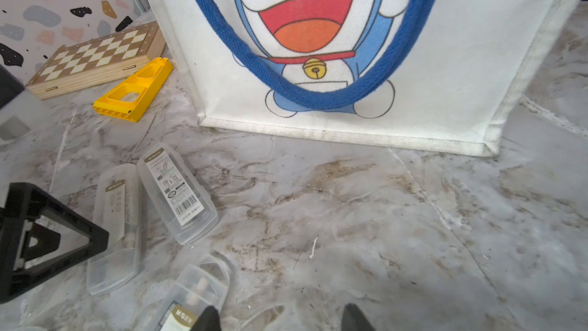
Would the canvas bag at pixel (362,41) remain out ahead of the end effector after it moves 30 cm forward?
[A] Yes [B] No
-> B
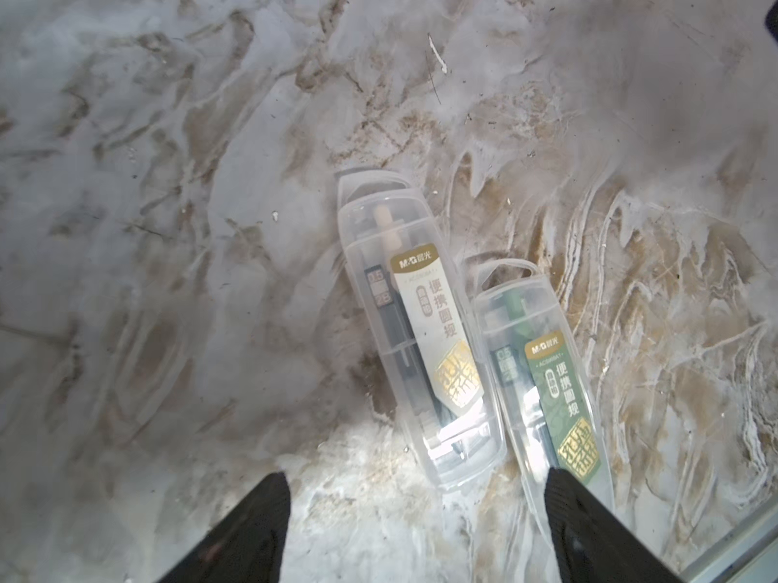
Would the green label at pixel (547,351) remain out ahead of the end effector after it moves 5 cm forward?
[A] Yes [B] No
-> A
